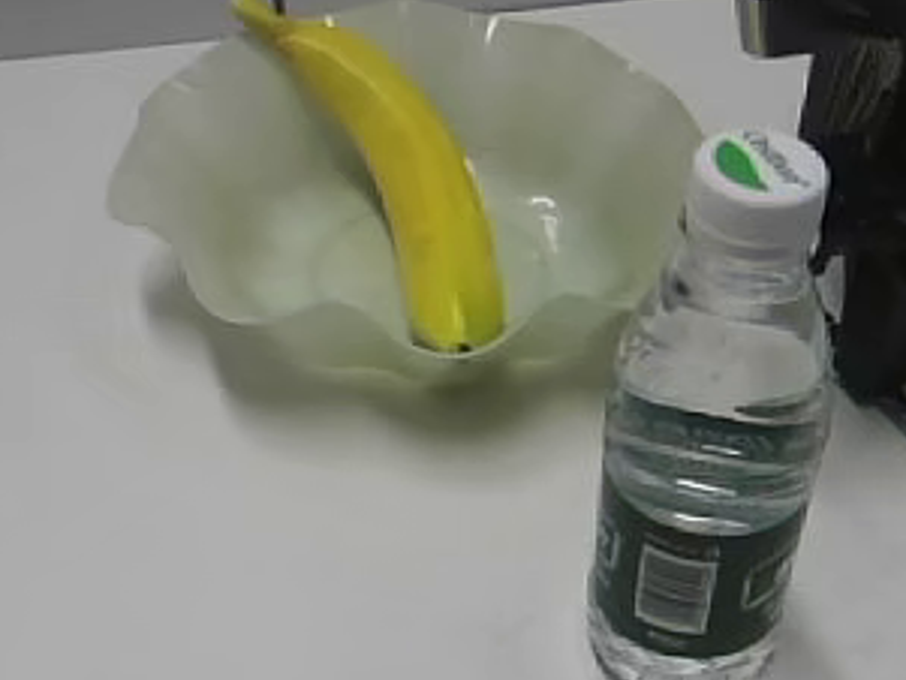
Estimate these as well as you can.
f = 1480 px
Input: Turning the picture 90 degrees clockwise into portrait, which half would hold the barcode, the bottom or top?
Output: bottom
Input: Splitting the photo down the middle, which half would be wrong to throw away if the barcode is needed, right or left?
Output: right
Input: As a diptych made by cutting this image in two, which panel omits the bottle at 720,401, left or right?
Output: left
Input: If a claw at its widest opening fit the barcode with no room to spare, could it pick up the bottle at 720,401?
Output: no
